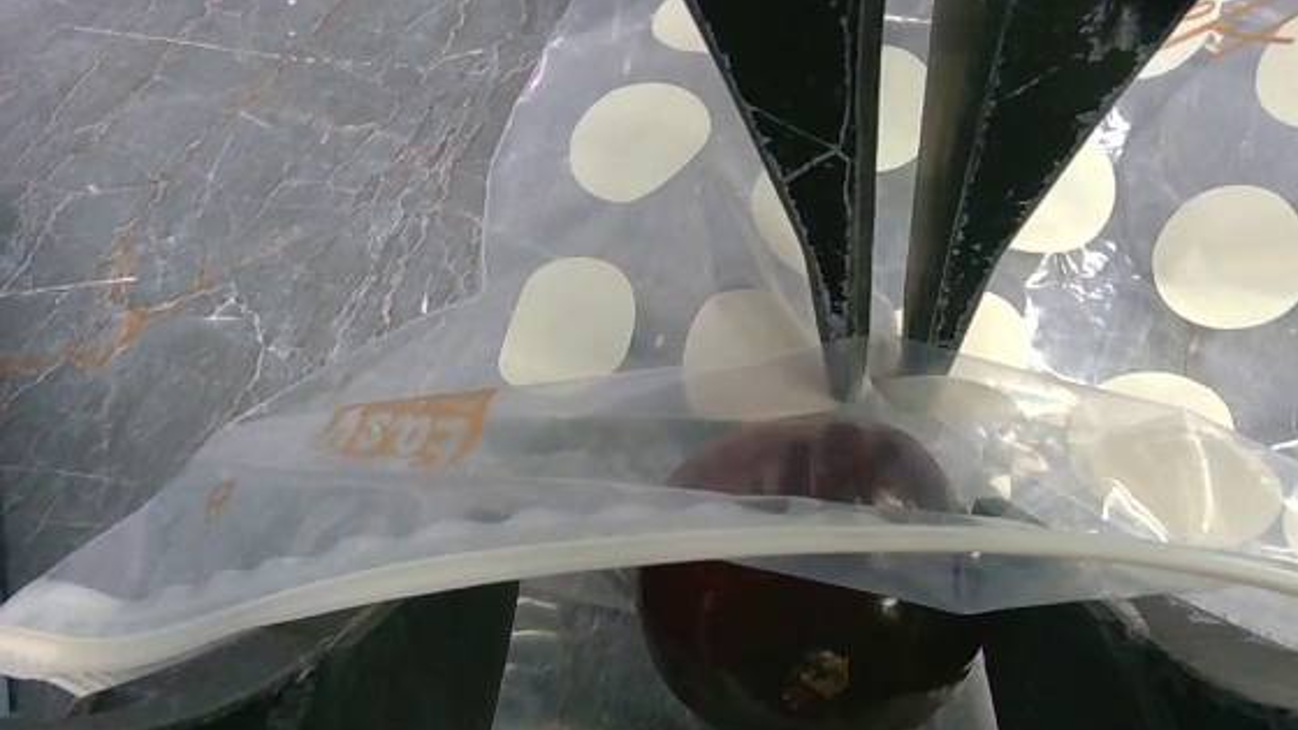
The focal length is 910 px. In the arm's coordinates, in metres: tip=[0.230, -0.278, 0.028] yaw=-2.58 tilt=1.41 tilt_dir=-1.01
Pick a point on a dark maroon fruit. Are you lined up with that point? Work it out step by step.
Dark maroon fruit: at (766, 652)
Spot straight below the gripper: (741, 518)
Error right in the image ≈ 0.005 m
Error up in the image ≈ -0.028 m
Image right, in the arm's axes = (cos(yaw), sin(yaw)) = (cos(-2.58), sin(-2.58)) = (-0.846, -0.533)
Image up, in the arm's axes = (-sin(yaw), cos(yaw)) = (0.533, -0.846)
Move = error right × image right + error up × image up = 0.005 × (-0.846, -0.533) + (-0.028) × (0.533, -0.846) = (-0.019, 0.021) m
Goal = tip + move = (0.230, -0.278) + (-0.019, 0.021) = (0.211, -0.257) m
Length of the move = √((-0.019)² + 0.021²) = 0.028 m
Lined up (within 0.02 m)? 0.028 ≥ 0.02, so no
